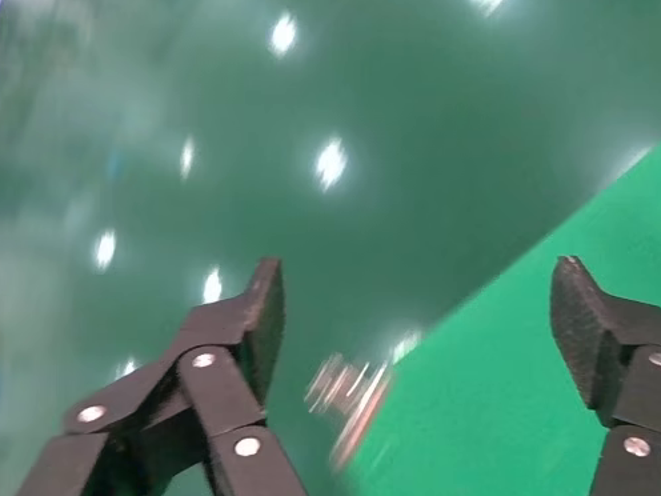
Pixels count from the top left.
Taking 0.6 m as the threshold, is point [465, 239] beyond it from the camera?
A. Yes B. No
B.
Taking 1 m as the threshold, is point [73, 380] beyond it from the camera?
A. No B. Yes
A.
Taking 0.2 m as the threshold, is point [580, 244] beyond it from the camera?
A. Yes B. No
A.
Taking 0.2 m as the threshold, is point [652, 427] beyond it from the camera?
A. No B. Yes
A.
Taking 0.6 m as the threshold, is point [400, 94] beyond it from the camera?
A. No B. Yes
A.
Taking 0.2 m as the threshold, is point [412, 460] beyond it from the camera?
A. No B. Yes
B.
